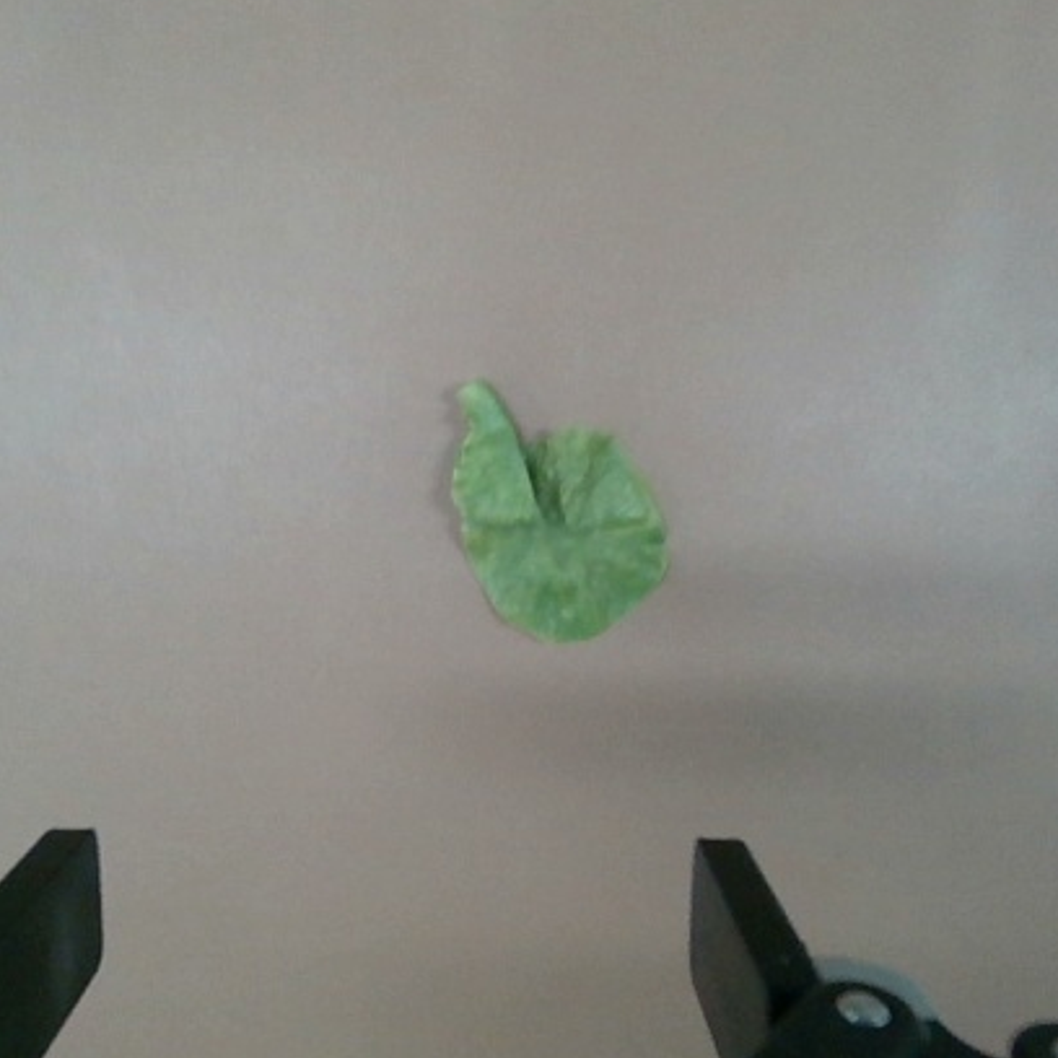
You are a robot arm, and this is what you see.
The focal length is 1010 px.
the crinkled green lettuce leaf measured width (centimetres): 9.7
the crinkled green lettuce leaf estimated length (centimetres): 14.2
